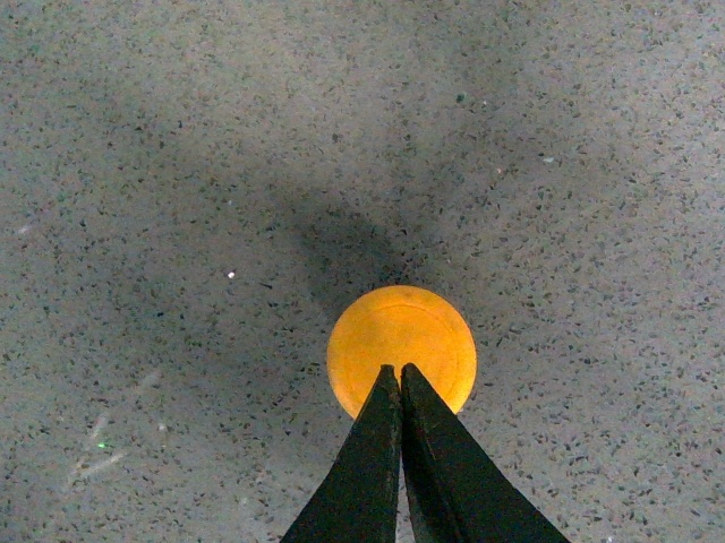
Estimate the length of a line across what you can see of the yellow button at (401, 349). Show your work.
Actual span ≈ 3.7 cm
Endpoints: (328, 354), (474, 346)
Span in pixels = sqrt((474 - 328)^2 + (354 - 346)^2) = 146 px
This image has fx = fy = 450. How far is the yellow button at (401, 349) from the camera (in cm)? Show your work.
Distance = focal length * actual span / span in pixels = 450 * 3.7 / 146 = 11.4 cm
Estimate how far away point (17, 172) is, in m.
0.20
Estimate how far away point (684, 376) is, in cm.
17.6
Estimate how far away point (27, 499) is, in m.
0.19
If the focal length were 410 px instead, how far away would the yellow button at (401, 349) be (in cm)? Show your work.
Distance = focal length * actual span / span in pixels = 410 * 3.7 / 146 = 10.4 cm
